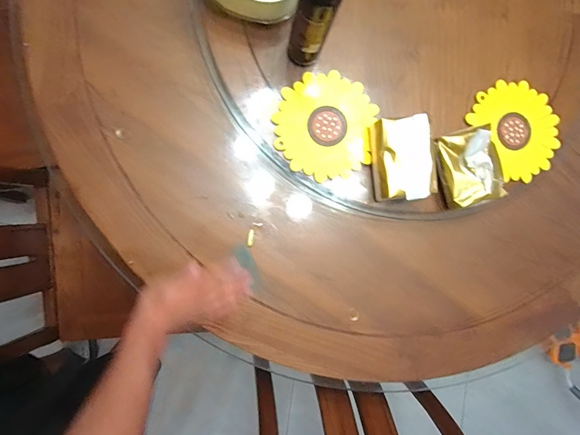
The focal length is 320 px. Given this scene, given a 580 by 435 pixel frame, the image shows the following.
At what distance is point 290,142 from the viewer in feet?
1.817

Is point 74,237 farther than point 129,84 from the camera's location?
Yes

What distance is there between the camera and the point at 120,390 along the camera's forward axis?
40.5cm

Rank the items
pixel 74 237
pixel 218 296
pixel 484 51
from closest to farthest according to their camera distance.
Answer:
1. pixel 218 296
2. pixel 484 51
3. pixel 74 237

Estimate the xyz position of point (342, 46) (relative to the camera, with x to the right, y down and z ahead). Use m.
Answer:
(0.094, -0.306, 0.564)

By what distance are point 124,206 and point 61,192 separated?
1.422ft

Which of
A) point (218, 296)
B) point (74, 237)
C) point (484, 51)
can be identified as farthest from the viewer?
point (74, 237)

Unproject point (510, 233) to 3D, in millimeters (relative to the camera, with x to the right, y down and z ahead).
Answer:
(453, 32, 649)

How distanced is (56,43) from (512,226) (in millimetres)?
924

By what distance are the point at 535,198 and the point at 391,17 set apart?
0.462 metres

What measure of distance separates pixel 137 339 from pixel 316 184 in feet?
1.214

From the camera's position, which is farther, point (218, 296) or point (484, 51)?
point (484, 51)

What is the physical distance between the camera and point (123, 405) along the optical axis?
39.8cm

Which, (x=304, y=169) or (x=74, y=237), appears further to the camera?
(x=74, y=237)

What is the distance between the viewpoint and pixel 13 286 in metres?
0.679

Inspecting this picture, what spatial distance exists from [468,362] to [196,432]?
3.729ft

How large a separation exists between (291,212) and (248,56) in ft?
0.936

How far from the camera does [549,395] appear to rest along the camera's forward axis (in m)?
1.499

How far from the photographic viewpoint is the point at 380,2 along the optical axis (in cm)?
58.5

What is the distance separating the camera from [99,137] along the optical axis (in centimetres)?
56.9

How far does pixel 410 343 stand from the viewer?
61.5 centimetres

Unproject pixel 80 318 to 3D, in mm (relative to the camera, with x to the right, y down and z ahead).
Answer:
(-546, 264, 824)

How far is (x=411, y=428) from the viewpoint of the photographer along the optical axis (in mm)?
1499
